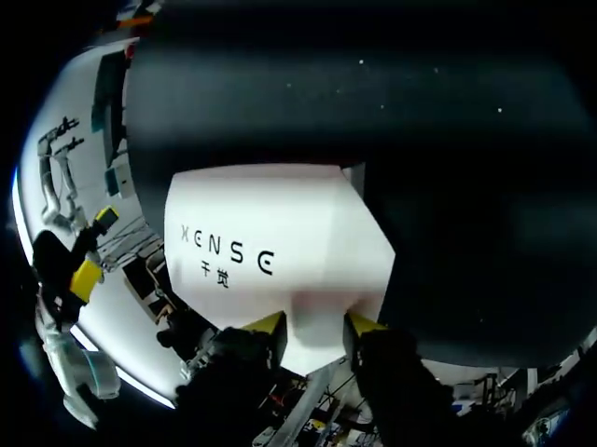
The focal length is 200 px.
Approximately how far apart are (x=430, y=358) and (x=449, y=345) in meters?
0.04

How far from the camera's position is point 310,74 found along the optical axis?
104 mm

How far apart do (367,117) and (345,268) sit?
9.8cm

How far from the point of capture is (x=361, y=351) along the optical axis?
0.248ft

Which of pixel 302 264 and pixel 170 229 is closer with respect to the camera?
pixel 302 264

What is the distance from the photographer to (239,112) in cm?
14.5

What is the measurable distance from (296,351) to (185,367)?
140.87 inches

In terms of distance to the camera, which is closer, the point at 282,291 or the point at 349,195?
the point at 349,195

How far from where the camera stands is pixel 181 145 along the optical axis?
0.21 metres

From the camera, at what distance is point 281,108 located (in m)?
0.13

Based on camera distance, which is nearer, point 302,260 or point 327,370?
point 302,260

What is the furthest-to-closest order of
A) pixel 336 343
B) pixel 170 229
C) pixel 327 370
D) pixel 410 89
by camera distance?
pixel 327 370
pixel 170 229
pixel 336 343
pixel 410 89

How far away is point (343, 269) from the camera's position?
0.12m

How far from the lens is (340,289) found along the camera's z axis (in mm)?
118

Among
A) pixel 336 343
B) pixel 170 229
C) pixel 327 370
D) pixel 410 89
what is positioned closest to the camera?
pixel 410 89

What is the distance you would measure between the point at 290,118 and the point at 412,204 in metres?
0.11

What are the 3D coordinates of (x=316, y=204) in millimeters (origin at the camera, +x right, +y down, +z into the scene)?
(3, -19, 108)

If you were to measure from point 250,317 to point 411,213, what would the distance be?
0.494ft

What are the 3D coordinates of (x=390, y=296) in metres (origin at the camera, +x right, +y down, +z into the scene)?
(0.072, 0.053, 0.165)

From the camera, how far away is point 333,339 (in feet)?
0.42

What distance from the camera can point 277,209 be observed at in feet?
0.39

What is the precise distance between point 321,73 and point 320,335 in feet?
0.62

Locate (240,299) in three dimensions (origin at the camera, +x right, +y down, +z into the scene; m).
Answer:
(-0.060, 0.051, 0.151)
